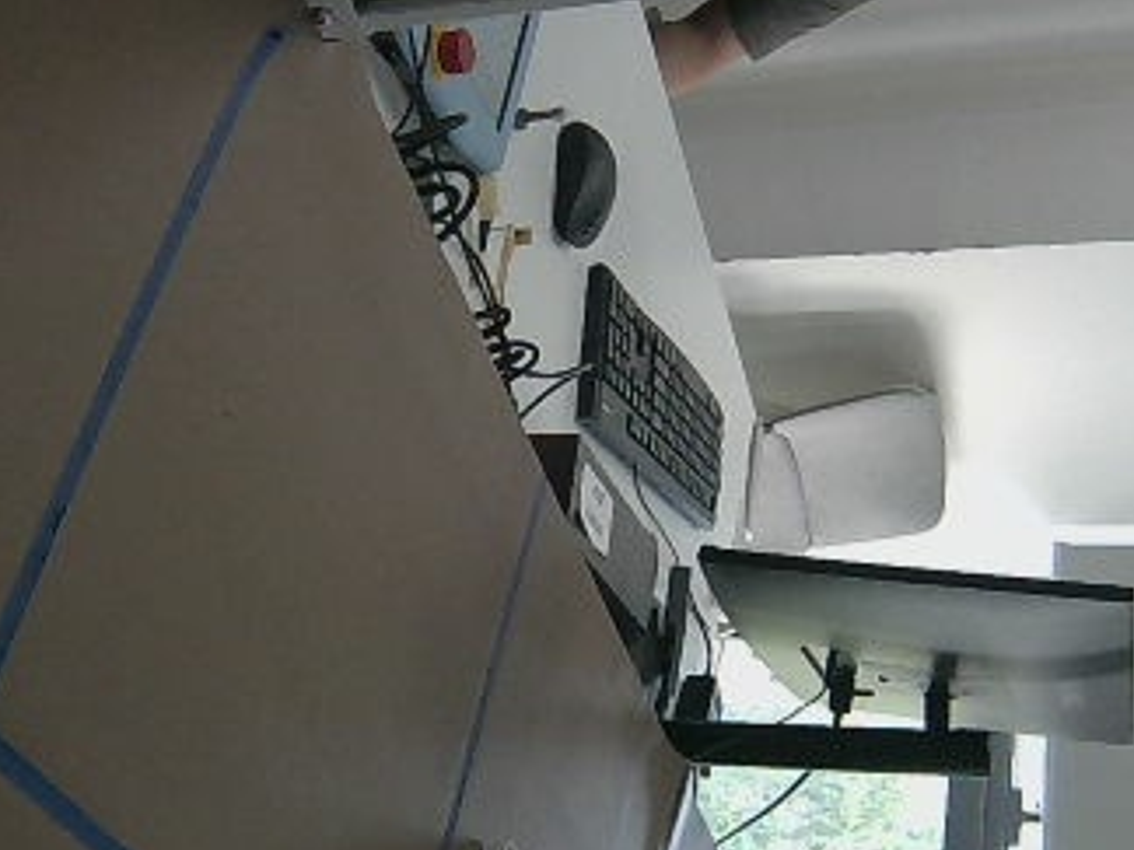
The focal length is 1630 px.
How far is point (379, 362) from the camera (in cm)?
82.0
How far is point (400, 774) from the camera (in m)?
0.849
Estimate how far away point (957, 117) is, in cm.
258.6
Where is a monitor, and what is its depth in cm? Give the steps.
Location: (988, 652)
Opposite edges: (740, 631), (1130, 667)
Size in pixels = √((1130 − 740)² + (667 − 631)²) = 392 px
Actual size ≈ 31.0 cm
Distance = focal length × actual size ÷ size in pixels = 1630 × 31.0 ÷ 392 = 128.9 cm
